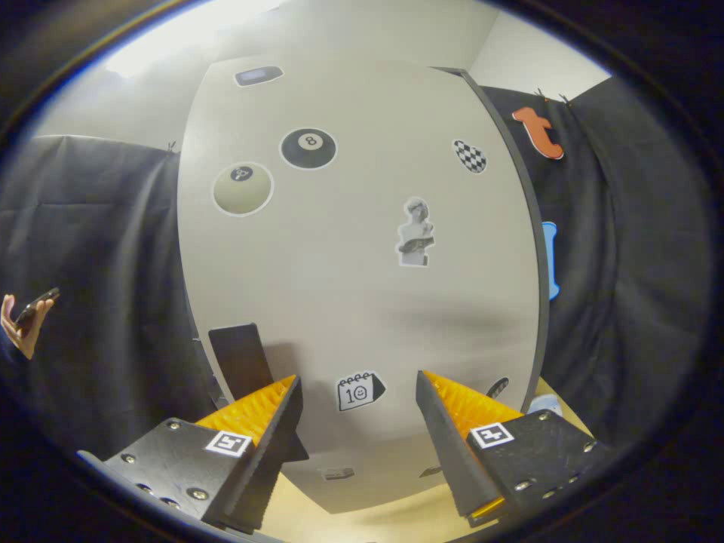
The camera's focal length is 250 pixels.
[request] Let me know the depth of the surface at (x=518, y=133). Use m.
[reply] 0.653 meters.
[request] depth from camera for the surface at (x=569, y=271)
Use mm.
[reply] 676 millimeters.
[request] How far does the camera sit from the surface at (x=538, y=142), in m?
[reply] 0.640 meters.
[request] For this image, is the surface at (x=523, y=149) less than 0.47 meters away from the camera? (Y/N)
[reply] N.
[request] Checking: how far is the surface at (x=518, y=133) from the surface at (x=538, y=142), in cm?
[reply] 9.1 centimeters.
